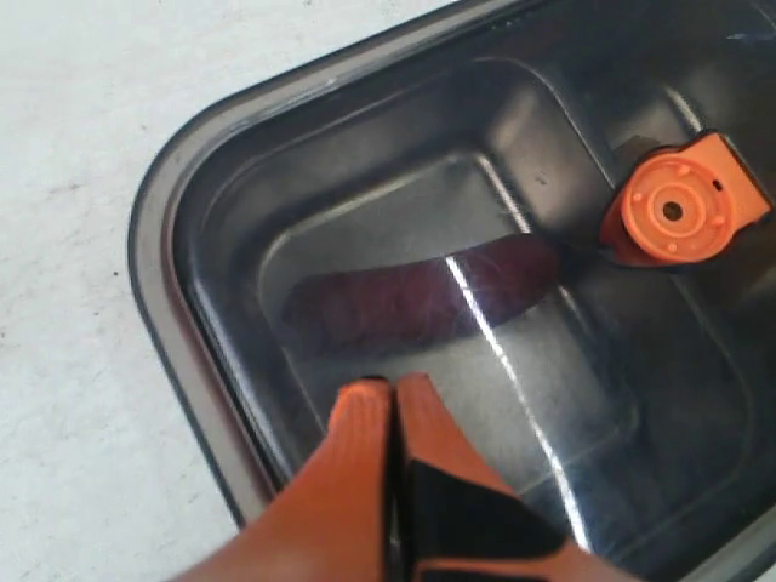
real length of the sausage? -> 9.7cm
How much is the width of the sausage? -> 2.8cm
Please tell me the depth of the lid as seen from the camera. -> 16.5cm
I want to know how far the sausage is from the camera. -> 18.8cm
